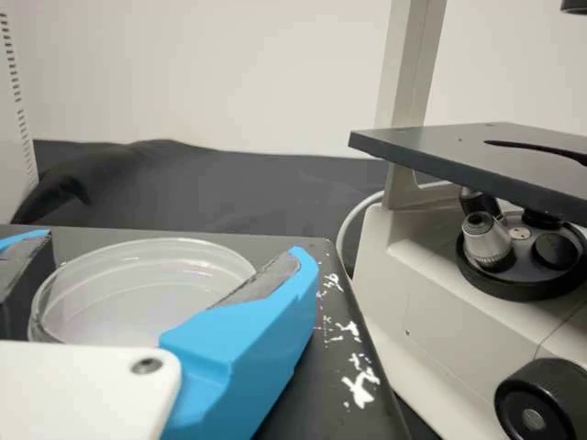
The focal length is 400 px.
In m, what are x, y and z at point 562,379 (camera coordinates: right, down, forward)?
(0.134, 0.081, 0.202)

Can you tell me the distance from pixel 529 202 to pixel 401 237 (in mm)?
196

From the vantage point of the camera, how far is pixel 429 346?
339 mm

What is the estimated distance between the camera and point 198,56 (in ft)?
3.226

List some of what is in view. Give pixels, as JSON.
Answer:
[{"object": "clear petri dish", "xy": [138, 288]}]

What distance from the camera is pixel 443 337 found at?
1.062 ft

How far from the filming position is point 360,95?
0.994m

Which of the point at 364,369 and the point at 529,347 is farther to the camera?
the point at 529,347

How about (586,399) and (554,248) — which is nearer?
(586,399)

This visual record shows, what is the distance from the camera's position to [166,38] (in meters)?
0.973

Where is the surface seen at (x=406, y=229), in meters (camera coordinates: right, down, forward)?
(0.111, 0.010, 0.393)

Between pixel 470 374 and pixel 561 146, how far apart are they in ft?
0.643

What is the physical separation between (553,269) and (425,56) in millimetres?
216

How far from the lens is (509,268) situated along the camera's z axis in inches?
11.17

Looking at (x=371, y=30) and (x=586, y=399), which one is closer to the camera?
(x=586, y=399)

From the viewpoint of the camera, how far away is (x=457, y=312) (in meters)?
0.307

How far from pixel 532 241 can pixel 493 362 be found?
0.091 m

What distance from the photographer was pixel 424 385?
34.2 centimetres
